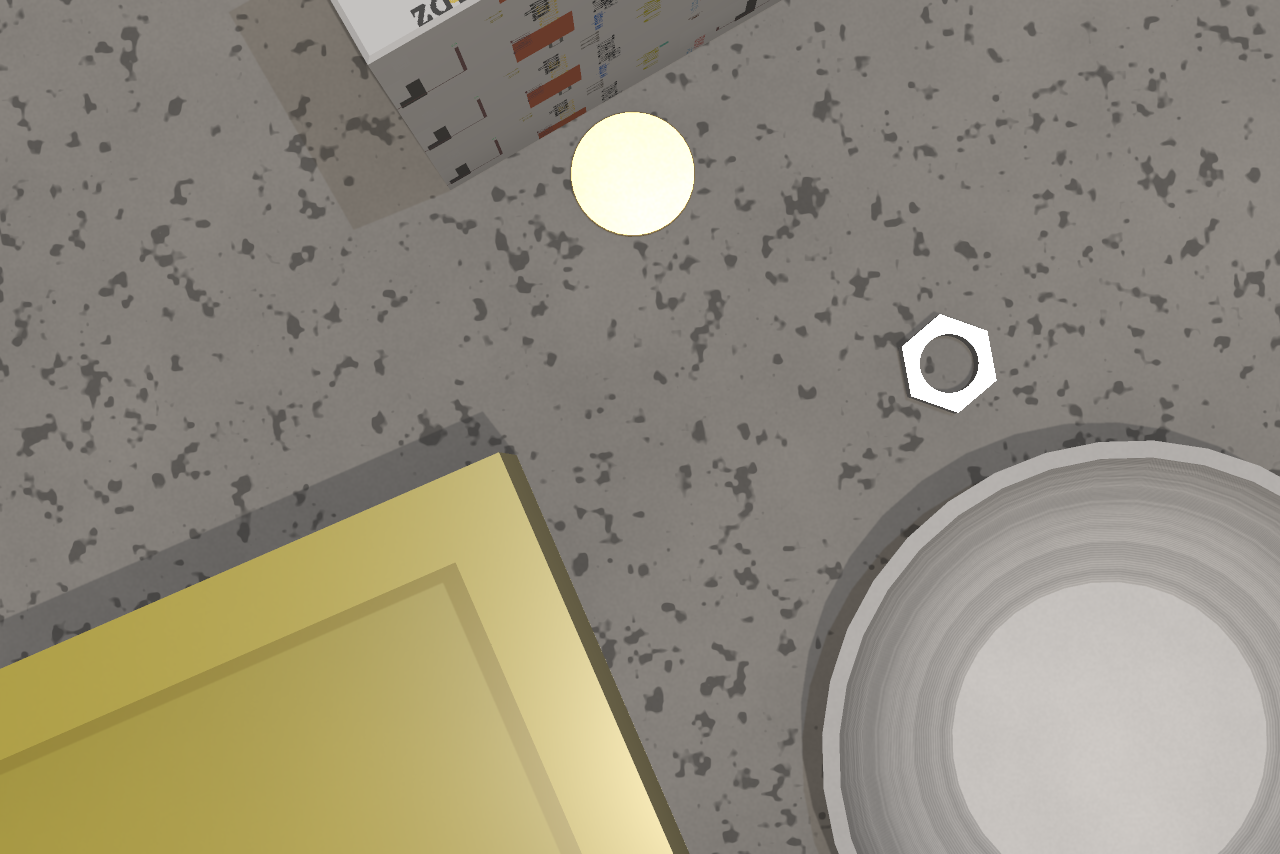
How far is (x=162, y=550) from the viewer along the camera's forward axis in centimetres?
59.2

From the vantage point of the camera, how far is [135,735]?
1.931 ft

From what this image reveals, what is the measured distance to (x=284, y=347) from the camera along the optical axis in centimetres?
59.3

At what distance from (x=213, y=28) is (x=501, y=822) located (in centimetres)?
15.8

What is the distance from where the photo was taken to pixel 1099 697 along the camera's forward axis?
1.928 ft

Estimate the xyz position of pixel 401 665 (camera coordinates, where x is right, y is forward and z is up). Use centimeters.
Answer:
(-4.4, 58.9, -4.4)

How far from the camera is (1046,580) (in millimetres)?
586

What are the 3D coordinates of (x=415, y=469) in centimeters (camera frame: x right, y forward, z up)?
(-4.2, 59.2, -0.8)

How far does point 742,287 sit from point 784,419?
0.026 metres

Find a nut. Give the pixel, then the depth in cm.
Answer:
(977, 350), 58.4 cm

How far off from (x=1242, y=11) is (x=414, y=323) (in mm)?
166

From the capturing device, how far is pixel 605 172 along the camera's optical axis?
59.1 centimetres

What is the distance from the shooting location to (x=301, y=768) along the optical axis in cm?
58.9

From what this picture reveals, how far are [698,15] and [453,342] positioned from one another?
8.4 centimetres

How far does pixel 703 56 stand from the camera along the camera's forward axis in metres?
0.594
